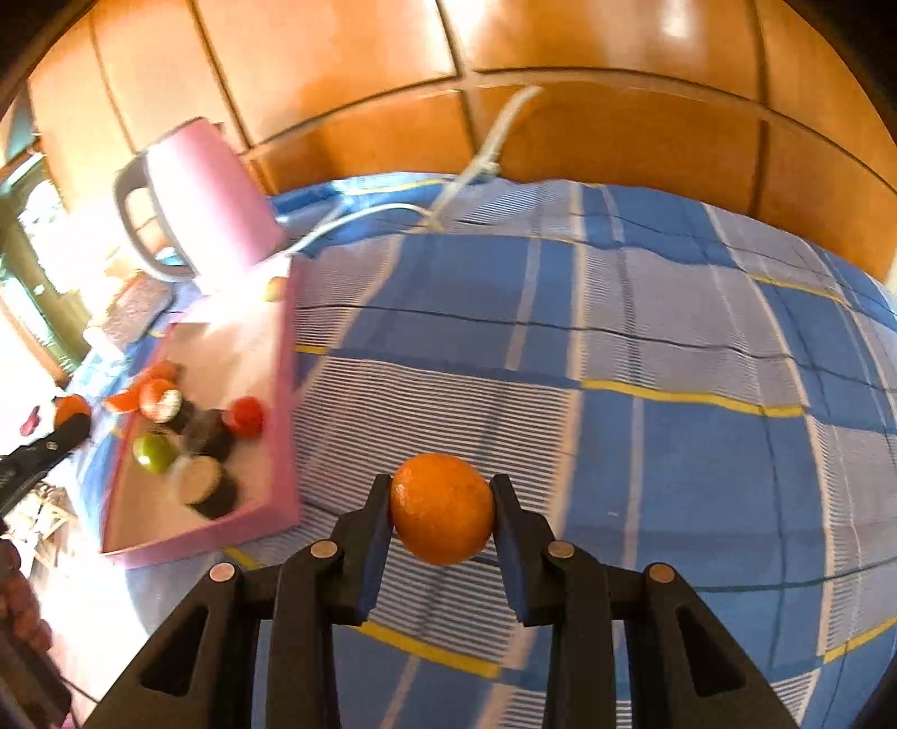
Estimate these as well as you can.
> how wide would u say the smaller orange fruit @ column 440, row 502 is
3.1 centimeters or so.
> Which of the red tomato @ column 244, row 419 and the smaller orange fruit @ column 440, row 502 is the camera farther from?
The red tomato, I'd say.
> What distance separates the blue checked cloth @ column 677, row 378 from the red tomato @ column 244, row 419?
Just about 26.6 centimeters.
